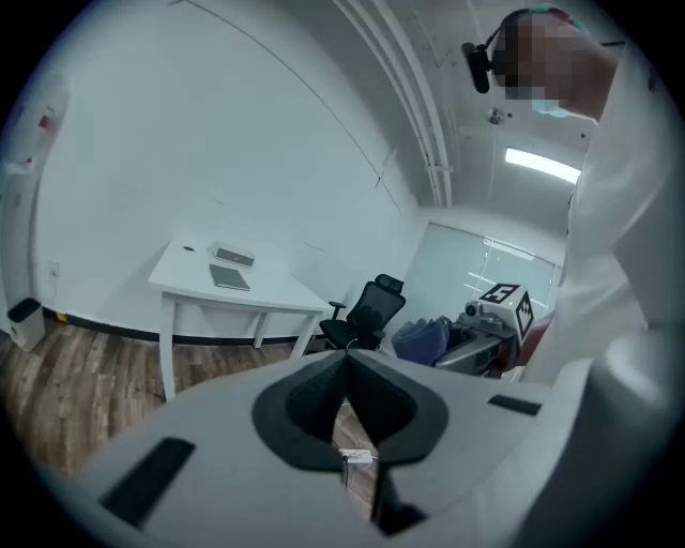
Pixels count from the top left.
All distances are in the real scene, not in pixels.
Point x=468, y=275 and point x=323, y=219 sit about two hundred fifty-six centimetres from each other.
Measured from the camera, the farther of the black office chair at x=369, y=311 and point x=427, y=179 is point x=427, y=179.
In this image, the depth of point x=382, y=305 is roughly one hundred eighty-seven centimetres.
Between point x=323, y=219 and point x=293, y=153, the one more in the foreground is point x=293, y=153.
The distance between the camera and point x=230, y=157 comes out to seventy-six centimetres.
Between point x=255, y=216 and point x=468, y=275, the greater distance from the camera belongs to point x=468, y=275.
